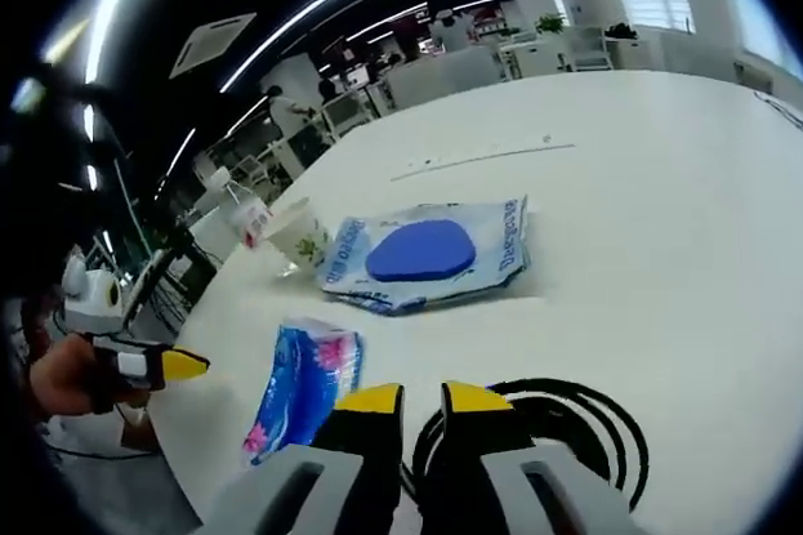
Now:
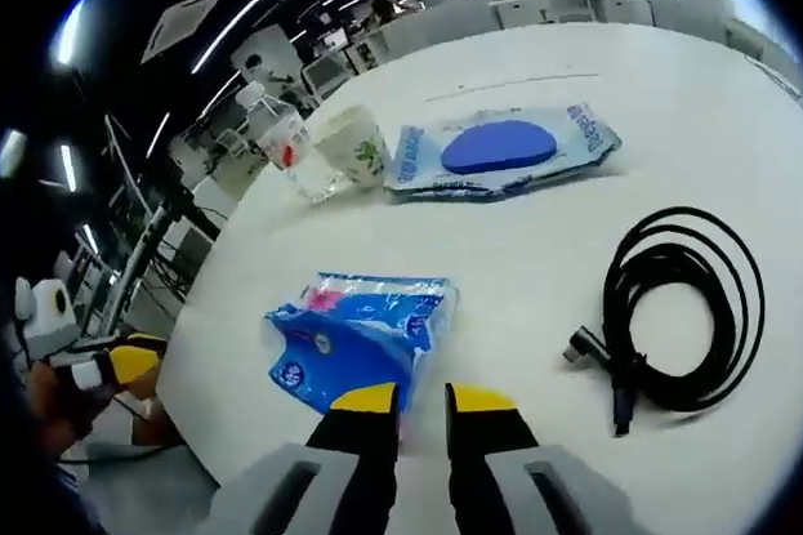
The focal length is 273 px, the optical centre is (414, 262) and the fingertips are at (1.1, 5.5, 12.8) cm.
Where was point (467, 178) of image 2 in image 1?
[380, 287]
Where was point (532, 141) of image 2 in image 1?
[449, 251]
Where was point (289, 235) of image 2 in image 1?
[254, 305]
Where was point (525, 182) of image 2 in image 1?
[421, 302]
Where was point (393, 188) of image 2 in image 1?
[321, 288]
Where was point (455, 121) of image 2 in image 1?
[394, 215]
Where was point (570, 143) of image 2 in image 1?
[487, 255]
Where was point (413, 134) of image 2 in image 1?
[352, 229]
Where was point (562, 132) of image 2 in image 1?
[486, 238]
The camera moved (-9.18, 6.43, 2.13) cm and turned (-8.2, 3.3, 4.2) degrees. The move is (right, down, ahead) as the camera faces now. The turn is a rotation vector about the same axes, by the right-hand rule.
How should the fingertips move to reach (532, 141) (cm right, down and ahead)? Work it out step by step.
In image 1: (449, 251)
Lens distortion: too large to triangulate
Depth ~ 21.3 cm
Right of the camera ~ 10.7 cm
Down from the camera ~ -11.0 cm
Offset = (right, down, depth) - fingertips = (10.7, -11.0, 21.3) - (1.1, 5.5, 12.8) = (9.6, -16.5, 8.5) cm
Between the fingers? no
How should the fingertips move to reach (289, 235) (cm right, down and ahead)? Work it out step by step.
In image 1: (254, 305)
Lens distortion: too large to triangulate
Depth ~ 31.5 cm
Right of the camera ~ -15.7 cm
Down from the camera ~ -3.4 cm
Offset = (right, down, depth) - fingertips = (-15.7, -3.4, 31.5) - (1.1, 5.5, 12.8) = (-16.8, -8.9, 18.7) cm
Between the fingers? no
